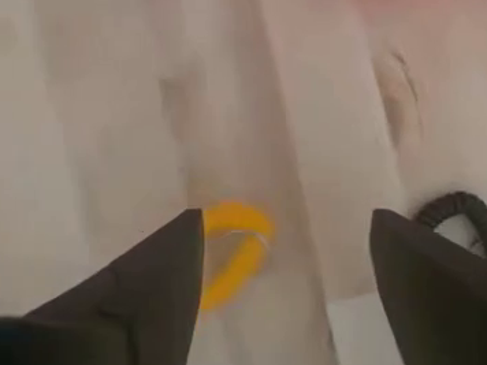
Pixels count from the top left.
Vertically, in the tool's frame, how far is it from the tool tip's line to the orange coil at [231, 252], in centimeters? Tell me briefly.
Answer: A correction of 5.1 centimeters down.
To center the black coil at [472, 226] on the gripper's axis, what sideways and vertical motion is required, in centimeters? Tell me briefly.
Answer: It's 8.6 centimeters right and 4.1 centimeters down.
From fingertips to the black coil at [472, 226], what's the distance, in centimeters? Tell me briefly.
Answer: About 11.9 centimeters straight-line.
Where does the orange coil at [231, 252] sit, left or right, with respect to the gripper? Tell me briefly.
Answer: Left, no doubt.
